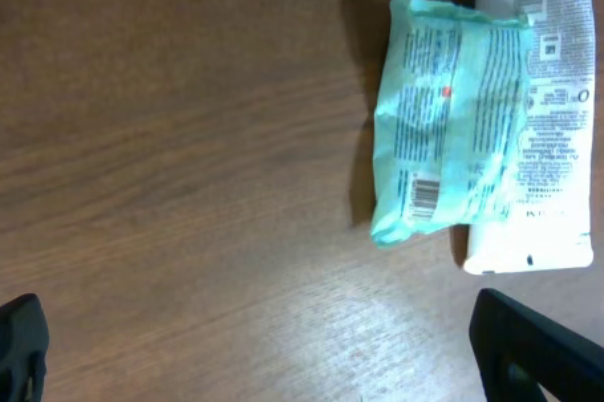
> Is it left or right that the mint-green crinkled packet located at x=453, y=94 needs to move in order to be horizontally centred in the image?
left
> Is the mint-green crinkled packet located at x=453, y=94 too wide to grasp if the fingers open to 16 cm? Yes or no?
No
